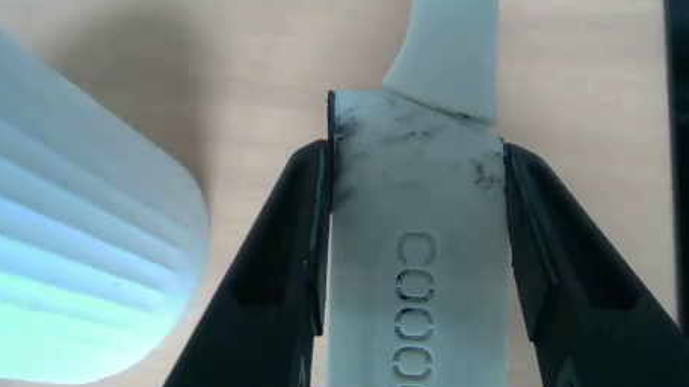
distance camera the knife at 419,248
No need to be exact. About 12 cm from the camera.
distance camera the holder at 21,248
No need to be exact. About 21 cm from the camera.
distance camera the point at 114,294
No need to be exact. About 27 cm from the camera.
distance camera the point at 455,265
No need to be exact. About 12 cm from the camera.
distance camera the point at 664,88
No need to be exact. About 35 cm from the camera.
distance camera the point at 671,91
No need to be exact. About 34 cm from the camera.
